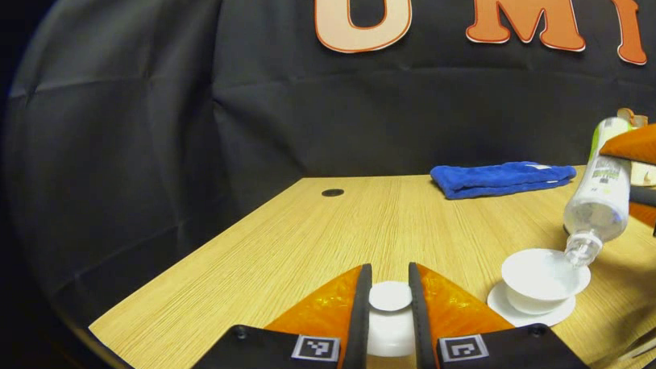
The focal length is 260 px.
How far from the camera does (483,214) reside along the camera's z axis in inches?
15.73

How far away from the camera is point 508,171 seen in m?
0.502

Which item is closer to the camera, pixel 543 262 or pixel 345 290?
pixel 345 290

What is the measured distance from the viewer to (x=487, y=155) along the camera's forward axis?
578 mm

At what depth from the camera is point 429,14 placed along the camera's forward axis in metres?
0.468

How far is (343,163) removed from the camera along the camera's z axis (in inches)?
28.32

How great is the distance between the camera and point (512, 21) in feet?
1.276

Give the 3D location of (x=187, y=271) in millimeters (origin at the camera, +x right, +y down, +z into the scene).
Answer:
(-209, 144, 313)

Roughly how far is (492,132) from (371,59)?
38.1 centimetres

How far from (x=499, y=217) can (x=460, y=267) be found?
0.568 feet

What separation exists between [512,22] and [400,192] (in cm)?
58.1

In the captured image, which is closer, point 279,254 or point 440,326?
point 440,326

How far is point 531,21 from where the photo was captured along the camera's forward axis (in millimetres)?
362

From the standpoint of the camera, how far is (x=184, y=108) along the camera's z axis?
0.534 meters

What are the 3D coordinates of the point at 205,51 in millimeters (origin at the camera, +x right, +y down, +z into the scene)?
(-357, -379, 554)

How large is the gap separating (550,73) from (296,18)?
70.6 centimetres

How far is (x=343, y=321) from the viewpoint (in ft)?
0.307

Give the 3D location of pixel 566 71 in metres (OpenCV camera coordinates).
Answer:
(0.592, -0.324, 0.381)

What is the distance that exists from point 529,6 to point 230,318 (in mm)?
903

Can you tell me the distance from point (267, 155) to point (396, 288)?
0.669m

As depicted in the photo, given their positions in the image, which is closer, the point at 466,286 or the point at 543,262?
the point at 543,262

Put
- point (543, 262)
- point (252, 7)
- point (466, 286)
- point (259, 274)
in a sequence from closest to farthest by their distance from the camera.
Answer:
point (543, 262) → point (466, 286) → point (259, 274) → point (252, 7)

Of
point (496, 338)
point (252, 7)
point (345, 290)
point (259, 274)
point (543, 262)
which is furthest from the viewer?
point (252, 7)
